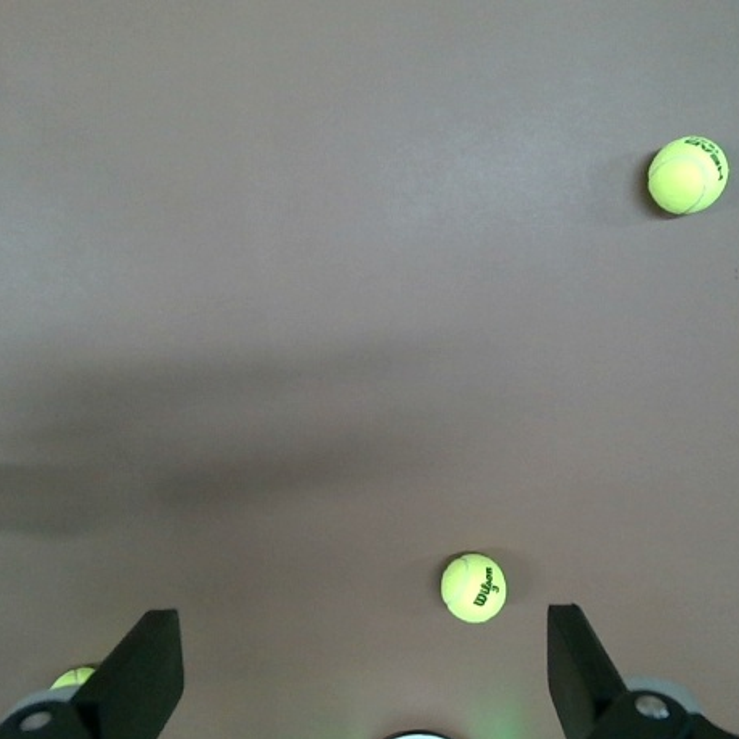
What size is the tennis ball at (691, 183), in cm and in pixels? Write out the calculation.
Physical size ≈ 6.6 cm
Opposite edges: (671, 142), (704, 208)
Size in pixels = √((704 - 671)² + (208 - 142)²) = 74 px
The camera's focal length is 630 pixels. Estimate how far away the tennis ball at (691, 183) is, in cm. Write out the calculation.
Distance = focal length · physical size / size in pixels = 630 · 6.6 / 74 = 56.2 cm
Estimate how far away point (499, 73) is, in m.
0.575
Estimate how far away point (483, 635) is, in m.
0.710
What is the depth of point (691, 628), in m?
0.703
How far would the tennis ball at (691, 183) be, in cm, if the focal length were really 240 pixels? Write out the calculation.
Distance = focal length · physical size / size in pixels = 240 · 6.6 / 74 = 21.4 cm
